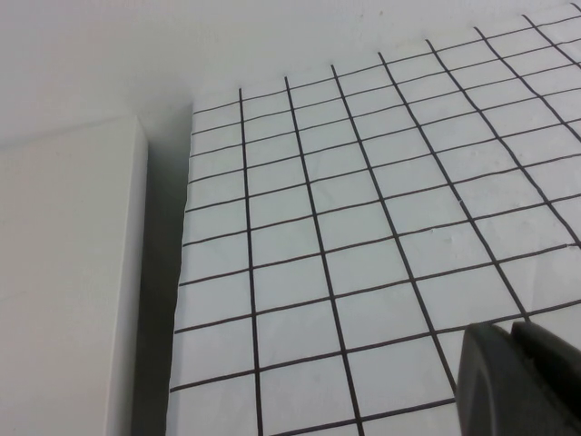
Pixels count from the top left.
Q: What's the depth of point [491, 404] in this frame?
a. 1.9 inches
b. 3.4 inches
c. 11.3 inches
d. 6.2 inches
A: b.
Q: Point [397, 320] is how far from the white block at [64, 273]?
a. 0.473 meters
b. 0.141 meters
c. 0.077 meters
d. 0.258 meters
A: d.
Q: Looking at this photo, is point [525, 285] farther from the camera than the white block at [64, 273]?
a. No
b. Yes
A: a.
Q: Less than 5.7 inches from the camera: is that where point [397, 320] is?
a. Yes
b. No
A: b.
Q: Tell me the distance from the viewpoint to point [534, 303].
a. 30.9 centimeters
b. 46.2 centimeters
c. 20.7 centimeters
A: a.
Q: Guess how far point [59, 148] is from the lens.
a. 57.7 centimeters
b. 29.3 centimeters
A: a.
